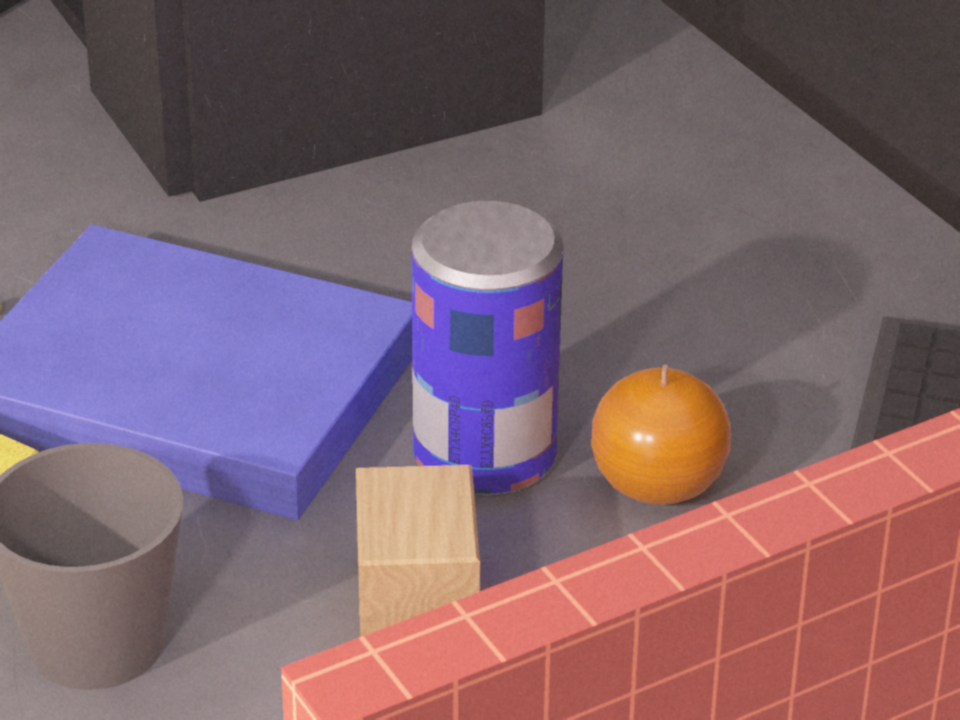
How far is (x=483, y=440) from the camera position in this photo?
1195mm

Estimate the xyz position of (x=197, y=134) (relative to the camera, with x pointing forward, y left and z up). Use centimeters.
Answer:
(138.8, 14.6, 11.6)

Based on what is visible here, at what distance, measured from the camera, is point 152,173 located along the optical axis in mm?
1426

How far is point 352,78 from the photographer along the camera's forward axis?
1413 millimetres

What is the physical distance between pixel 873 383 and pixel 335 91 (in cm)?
33.5

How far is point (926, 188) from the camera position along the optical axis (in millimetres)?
1494

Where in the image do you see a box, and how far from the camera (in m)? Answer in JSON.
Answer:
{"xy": [200, 366], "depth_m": 1.252}

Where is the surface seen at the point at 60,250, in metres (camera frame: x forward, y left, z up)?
(1.375, 0.214, 0.056)

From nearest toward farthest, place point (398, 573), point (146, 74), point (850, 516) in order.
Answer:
1. point (850, 516)
2. point (398, 573)
3. point (146, 74)

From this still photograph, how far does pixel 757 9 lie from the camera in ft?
5.22

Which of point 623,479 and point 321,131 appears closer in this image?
point 623,479

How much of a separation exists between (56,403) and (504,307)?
0.22 m

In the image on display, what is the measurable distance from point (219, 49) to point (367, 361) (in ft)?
0.68

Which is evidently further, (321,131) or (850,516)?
(321,131)

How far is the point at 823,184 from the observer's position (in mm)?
1431

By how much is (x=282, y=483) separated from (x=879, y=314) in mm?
328

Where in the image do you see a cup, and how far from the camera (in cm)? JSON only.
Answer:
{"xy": [82, 528], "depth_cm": 114.2}

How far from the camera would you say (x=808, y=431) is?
1.26 metres

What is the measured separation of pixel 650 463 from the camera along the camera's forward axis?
1181 mm
